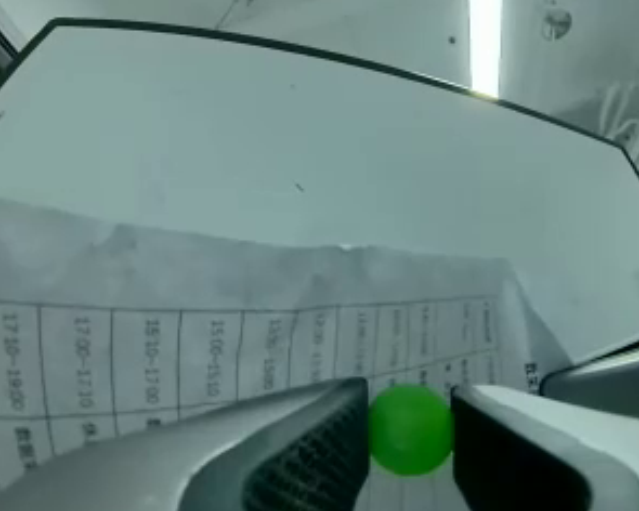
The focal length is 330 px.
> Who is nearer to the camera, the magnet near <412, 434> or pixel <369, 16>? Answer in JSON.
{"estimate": "magnet near <412, 434>"}
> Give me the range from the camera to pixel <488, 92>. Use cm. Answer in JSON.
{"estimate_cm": 166.7}
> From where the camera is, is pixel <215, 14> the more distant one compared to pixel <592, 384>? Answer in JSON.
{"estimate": true}
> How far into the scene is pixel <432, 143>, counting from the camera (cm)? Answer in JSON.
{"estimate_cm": 39.3}
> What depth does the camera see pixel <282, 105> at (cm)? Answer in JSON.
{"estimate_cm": 37.6}
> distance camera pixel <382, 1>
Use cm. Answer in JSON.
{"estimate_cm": 182.9}
